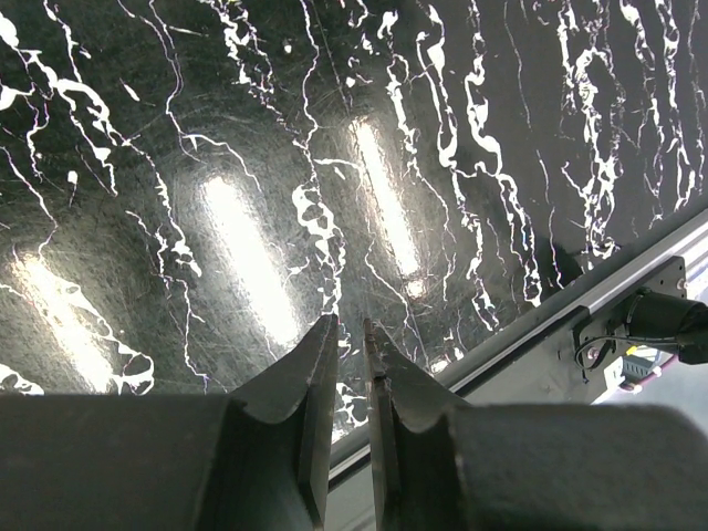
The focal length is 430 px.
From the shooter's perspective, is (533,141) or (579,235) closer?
(533,141)

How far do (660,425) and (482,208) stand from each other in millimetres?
367

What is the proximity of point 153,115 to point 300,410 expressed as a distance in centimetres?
24.9

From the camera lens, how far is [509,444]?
32 millimetres

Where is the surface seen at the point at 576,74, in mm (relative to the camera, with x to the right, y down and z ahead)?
(211, -186, 407)

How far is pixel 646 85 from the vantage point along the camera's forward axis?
456 millimetres

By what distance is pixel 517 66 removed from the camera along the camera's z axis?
1.224ft

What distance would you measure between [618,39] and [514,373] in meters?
0.350

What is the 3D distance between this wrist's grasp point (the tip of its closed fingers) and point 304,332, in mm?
183

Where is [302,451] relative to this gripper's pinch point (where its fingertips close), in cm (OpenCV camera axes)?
(-0.6, 0.8, -8.6)

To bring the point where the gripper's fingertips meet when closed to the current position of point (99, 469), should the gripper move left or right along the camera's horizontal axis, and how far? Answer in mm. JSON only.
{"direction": "left", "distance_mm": 16}

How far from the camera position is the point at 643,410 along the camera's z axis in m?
0.034

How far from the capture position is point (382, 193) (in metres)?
0.335

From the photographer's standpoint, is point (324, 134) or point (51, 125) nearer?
point (51, 125)

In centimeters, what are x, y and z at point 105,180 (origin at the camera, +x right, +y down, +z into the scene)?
(-14.7, -5.2, 25.1)

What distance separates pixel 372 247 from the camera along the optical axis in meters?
0.339

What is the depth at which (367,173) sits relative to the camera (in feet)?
1.071

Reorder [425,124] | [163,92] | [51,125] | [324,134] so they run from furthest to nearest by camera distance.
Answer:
[425,124] → [324,134] → [163,92] → [51,125]

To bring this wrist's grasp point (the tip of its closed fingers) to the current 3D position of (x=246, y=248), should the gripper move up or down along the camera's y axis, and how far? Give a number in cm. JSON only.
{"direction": "up", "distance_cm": 3.4}

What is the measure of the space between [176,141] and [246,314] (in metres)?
0.122

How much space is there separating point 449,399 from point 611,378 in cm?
53.5

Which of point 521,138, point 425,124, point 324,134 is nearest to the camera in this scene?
point 324,134

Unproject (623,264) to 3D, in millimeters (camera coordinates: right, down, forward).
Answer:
(308, -5, 491)

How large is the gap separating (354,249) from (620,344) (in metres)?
0.358

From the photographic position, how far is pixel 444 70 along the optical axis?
341 mm

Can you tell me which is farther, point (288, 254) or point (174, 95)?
point (288, 254)

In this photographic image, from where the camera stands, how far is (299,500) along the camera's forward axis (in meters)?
0.069
